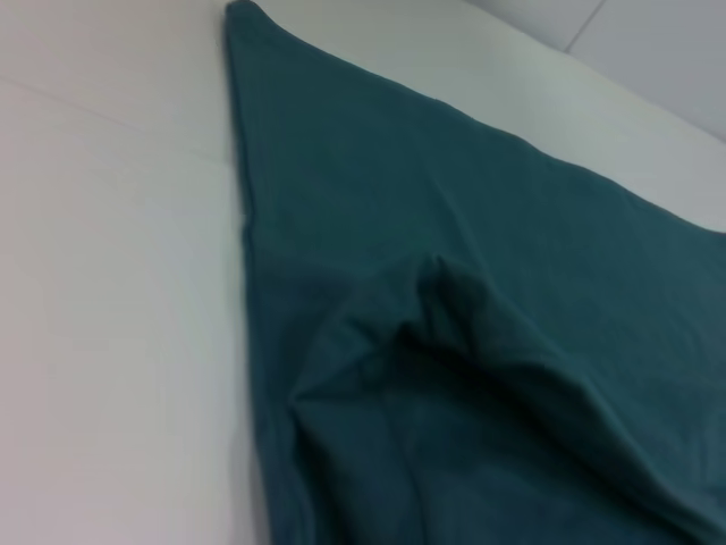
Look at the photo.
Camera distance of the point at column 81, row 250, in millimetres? Maybe 238 millimetres.
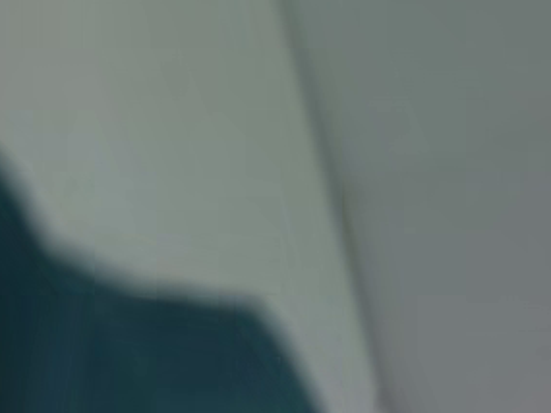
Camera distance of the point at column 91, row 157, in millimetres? Maybe 530 millimetres.
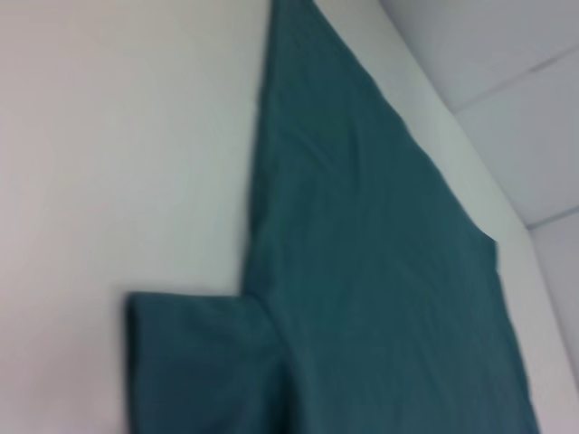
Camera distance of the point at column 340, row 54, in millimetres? Maybe 592 millimetres.
